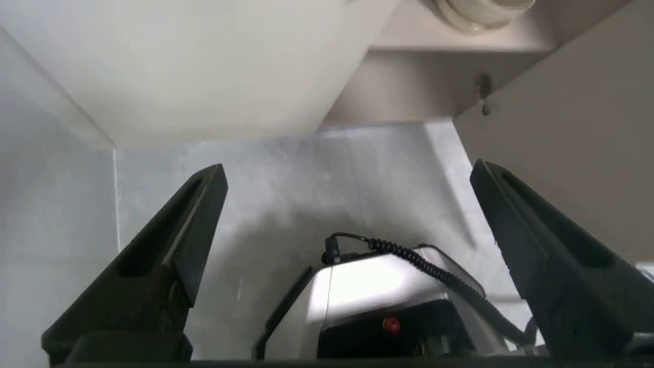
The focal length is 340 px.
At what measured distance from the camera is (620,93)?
52.2 cm

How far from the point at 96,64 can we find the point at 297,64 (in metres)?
0.218

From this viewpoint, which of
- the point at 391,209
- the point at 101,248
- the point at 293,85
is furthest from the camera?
the point at 391,209

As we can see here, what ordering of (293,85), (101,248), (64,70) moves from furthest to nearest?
(101,248) > (293,85) > (64,70)

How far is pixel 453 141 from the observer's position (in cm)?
99.5

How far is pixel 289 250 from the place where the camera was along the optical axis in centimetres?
78.5

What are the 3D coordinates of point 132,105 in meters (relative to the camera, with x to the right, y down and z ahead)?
(-0.260, -0.111, 0.437)

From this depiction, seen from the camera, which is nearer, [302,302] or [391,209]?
[302,302]

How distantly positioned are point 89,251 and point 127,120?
24.0cm

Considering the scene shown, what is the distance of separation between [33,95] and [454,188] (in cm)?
92.8

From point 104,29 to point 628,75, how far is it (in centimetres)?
70.0

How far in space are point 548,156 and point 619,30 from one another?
0.787ft

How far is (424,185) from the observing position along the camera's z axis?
937 millimetres

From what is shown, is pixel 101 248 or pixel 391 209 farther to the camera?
pixel 391 209

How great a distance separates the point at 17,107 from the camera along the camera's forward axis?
0.364 metres

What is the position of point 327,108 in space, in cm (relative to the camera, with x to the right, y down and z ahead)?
(0.0, -14.1, 58.1)

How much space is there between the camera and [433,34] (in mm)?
520

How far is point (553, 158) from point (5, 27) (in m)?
0.813

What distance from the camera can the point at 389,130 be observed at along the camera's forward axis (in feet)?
3.056

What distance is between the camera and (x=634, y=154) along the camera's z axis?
20.78 inches

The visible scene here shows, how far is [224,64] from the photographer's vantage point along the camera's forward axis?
1.259ft

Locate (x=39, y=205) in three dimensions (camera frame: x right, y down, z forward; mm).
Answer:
(-356, 21, 403)

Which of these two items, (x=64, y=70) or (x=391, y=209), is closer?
(x=64, y=70)
